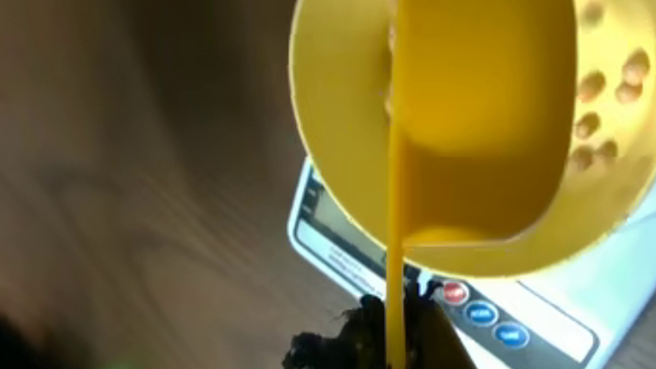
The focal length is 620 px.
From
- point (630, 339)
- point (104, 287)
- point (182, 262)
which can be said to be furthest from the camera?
point (104, 287)

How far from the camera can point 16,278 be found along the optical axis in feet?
1.707

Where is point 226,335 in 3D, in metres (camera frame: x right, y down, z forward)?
(-0.059, 0.088, 0.382)

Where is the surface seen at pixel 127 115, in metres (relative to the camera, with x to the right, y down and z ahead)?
(-0.124, -0.044, 0.395)

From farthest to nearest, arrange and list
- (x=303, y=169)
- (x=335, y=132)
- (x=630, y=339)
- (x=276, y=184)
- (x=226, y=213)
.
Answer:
(x=226, y=213), (x=276, y=184), (x=303, y=169), (x=630, y=339), (x=335, y=132)

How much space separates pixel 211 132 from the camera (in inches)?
13.93

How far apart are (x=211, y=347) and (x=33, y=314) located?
0.202 metres

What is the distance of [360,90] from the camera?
21.8 centimetres

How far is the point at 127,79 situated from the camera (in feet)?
1.272

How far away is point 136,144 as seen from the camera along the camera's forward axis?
39.6 cm

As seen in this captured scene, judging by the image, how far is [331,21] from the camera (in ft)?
0.674

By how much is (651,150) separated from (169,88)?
0.930ft

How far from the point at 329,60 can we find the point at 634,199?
0.355 ft

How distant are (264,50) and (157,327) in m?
0.206

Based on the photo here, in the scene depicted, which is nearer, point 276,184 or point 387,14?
point 387,14

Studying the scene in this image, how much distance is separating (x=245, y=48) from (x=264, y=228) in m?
0.097

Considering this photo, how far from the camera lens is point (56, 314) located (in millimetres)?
494

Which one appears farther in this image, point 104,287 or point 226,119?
point 104,287

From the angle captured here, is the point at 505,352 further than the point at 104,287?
No

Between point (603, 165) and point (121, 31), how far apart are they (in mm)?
307

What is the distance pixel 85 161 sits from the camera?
0.432 metres

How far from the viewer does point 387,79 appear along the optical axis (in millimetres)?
223

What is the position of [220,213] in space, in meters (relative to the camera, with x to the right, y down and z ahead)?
(-0.060, 0.015, 0.362)
